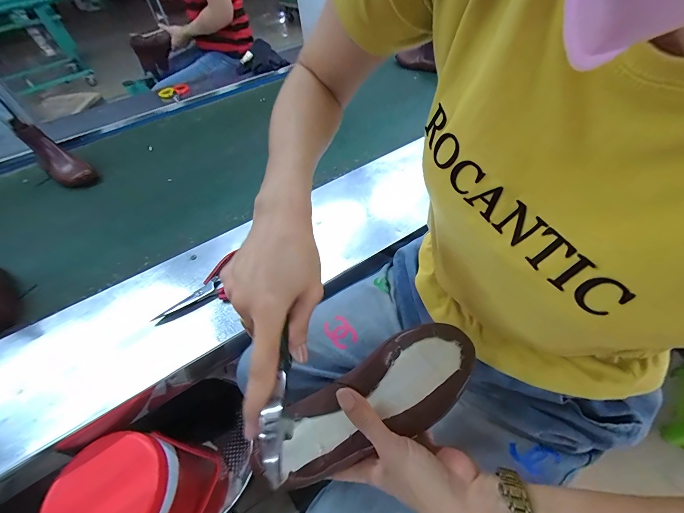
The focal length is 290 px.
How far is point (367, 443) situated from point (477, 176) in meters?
0.232

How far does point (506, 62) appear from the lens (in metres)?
0.162

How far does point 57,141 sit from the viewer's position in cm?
91.0

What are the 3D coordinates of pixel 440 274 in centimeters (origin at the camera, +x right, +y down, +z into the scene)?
(12.4, 2.3, 36.7)

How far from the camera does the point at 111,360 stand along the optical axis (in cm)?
44.1

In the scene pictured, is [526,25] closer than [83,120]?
Yes

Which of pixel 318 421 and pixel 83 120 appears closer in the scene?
pixel 318 421

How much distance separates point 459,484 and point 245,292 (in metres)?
0.210

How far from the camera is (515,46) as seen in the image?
0.157 meters

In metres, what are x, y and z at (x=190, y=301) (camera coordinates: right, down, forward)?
(-0.256, 0.076, 0.495)

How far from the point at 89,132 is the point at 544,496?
4.398ft

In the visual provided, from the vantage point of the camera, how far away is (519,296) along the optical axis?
0.728ft

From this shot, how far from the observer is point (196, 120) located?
100.5 cm

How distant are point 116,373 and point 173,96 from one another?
999mm

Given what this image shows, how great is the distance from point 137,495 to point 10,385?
0.268 metres

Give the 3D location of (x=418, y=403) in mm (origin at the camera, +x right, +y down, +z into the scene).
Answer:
(68, 131, 261)

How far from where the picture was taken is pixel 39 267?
0.625 meters

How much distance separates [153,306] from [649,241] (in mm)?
594

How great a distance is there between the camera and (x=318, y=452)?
0.250 metres

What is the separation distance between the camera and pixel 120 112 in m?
0.977

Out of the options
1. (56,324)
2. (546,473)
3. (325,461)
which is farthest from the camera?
(56,324)

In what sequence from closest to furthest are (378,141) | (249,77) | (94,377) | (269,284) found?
(269,284) < (94,377) < (378,141) < (249,77)
